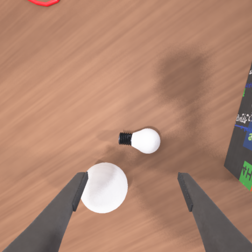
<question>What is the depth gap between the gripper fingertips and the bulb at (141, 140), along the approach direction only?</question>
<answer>roughly 33 mm</answer>
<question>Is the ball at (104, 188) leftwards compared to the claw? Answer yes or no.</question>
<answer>yes</answer>
